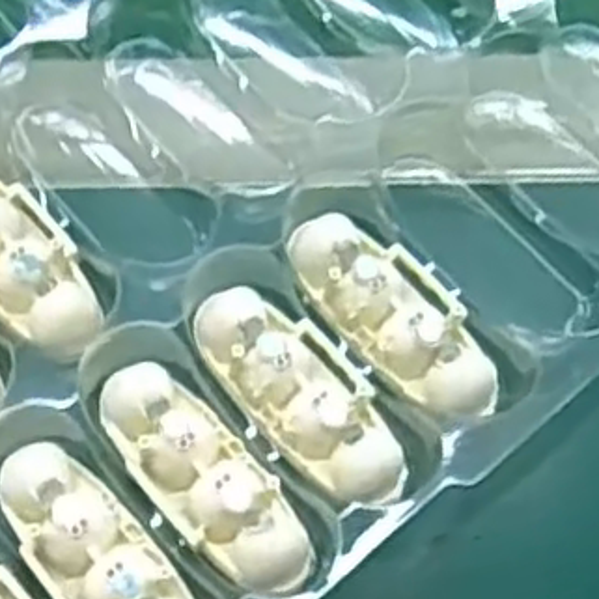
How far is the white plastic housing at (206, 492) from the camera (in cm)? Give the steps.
Endpoints: (105, 379), (302, 585)
Physical size ≈ 6.6 cm
Apparent size = √((302 − 105)² + (585 − 379)²) = 285 px
Focal length ≈ 1180 px
Depth = focal length × physical size / apparent size = 1180 × 6.6 / 285 = 27.3 cm
